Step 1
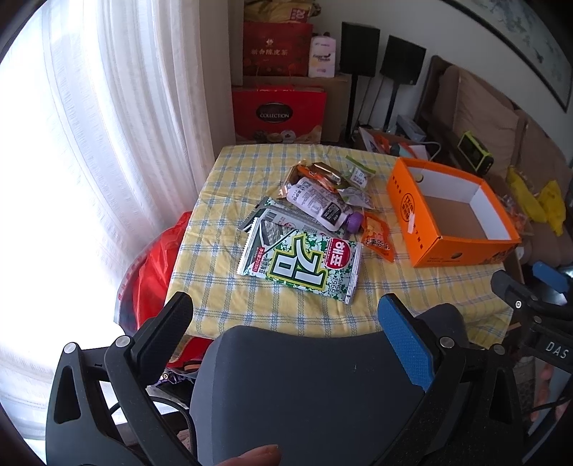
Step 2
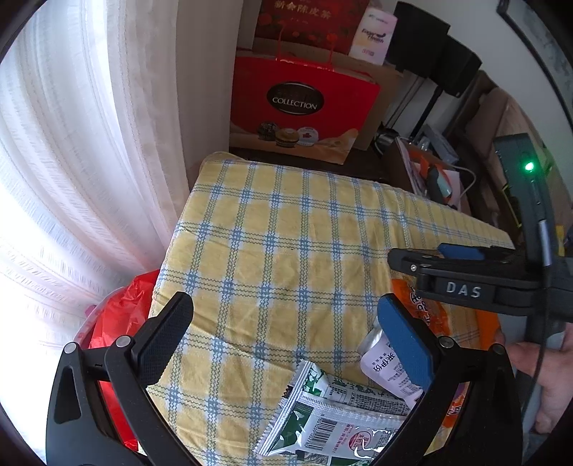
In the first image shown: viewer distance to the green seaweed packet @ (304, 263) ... 26.3 centimeters
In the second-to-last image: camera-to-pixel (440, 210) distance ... 35.5 centimeters
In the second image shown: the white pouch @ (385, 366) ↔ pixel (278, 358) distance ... 7.6 centimeters
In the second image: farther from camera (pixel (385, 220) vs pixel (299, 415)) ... pixel (385, 220)
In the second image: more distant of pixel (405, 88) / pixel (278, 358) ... pixel (405, 88)
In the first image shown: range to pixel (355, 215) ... 30.3 centimeters
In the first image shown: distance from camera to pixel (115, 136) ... 27.5 centimeters
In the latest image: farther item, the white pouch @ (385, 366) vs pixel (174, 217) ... pixel (174, 217)
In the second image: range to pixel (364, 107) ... 39.3 centimeters
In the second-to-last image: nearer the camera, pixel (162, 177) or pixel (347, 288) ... pixel (347, 288)
